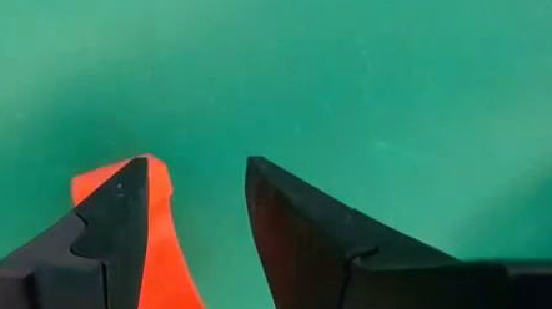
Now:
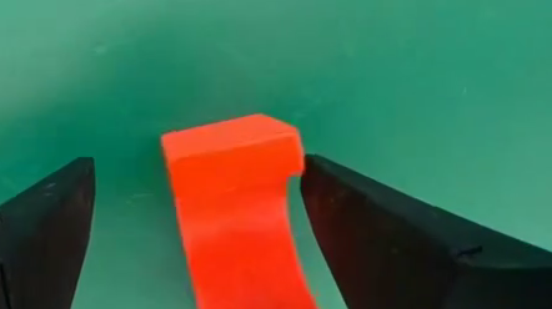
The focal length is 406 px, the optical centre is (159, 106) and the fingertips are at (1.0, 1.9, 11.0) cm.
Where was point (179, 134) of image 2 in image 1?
[84, 176]
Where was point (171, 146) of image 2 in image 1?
[77, 186]
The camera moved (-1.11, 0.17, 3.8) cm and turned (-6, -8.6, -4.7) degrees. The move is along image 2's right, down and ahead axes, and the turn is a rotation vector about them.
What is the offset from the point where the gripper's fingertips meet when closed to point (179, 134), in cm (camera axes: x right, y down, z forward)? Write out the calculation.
In image 1: (84, 176)
Lens distortion: small
Corrected for the turn = (84, 176) rotated by (6, 8.6, 4.7) degrees = (143, 128)
Disparity in x = 143 - 179 = -36 px
Pixels from centre = 143 - 159 = -16 px
Depth = (focal length × move right - pixels from centre × move ahead) / disparity = (406 × (-1.11) - (-16) × 3.8) / (-36) = (-450.66 - (-60.8)) / (-36) = -389.86 / (-36) = 10.8 cm
Right of the camera = (x - centre x) × depth / focal length = (179 - 159) × 10.8 / 406 = 0.5 cm
Down from the camera = (y - centre y) × depth / focal length = (134 - 106) × 10.8 / 406 = 0.7 cm
From the fingertips = (right, down, depth) - fingertips = (0.5, 0.7, 10.8) - (1.0, 1.9, 11.0) = (-0.5, -1.2, -0.2) cm
Between the fingers? maybe
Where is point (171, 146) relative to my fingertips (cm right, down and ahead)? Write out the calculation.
In image 1: (77, 186)
Lens distortion: small
Corrected for the turn = (77, 186) rotated by (6, 8.6, 4.7) degrees = (135, 137)
Disparity in x = 135 - 171 = -36 px
Pixels from centre = 135 - 159 = -24 px
Depth = (focal length × move right - pixels from centre × move ahead) / disparity = (406 × (-1.11) - (-24) × 3.8) / (-36) = (-450.66 - (-91.2)) / (-36) = -359.46 / (-36) = 10.0 cm
Right of the camera = (x - centre x) × depth / focal length = (171 - 159) × 10.0 / 406 = 0.3 cm
Down from the camera = (y - centre y) × depth / focal length = (146 - 106) × 10.0 / 406 = 1.0 cm
From the fingertips = (right, down, depth) - fingertips = (0.3, 1.0, 10.0) - (1.0, 1.9, 11.0) = (-0.7, -0.9, -1.0) cm
Between the fingers? maybe
